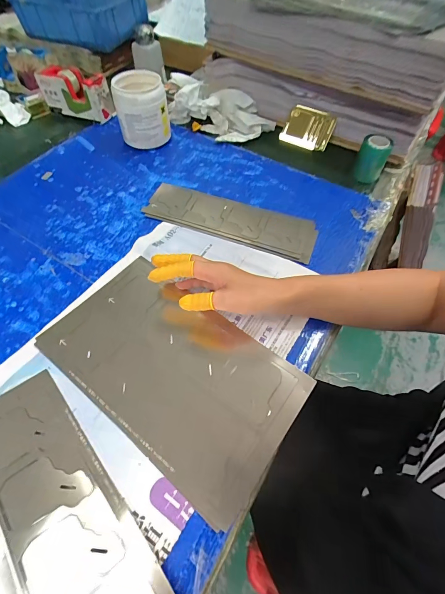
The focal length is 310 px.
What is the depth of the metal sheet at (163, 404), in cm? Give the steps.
Edge pixels: (66, 314), (252, 500)
Actual span ≈ 31.5 cm
Apparent span = √((252 − 66)² + (500 − 314)²) = 263 px
Distance = focal length × actual span / apparent span = 310 × 31.5 / 263 = 37.1 cm
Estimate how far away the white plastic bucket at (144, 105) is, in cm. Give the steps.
Edge pixels: (131, 70), (151, 149)
Actual span ≈ 15.8 cm
Apparent span = √((151 − 131)² + (149 − 70)²) = 81 px
Distance = focal length × actual span / apparent span = 310 × 15.8 / 81 = 60.5 cm
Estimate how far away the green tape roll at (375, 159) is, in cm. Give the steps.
Edge pixels: (382, 135), (360, 183)
Actual span ≈ 9.4 cm
Apparent span = √((382 − 360)² + (183 − 135)²) = 53 px
Distance = focal length × actual span / apparent span = 310 × 9.4 / 53 = 55.0 cm
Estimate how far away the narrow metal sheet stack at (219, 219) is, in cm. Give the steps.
Edge pixels: (152, 195), (314, 244)
Actual span ≈ 27.9 cm
Apparent span = √((314 − 152)² + (244 − 195)²) = 169 px
Distance = focal length × actual span / apparent span = 310 × 27.9 / 169 = 51.2 cm
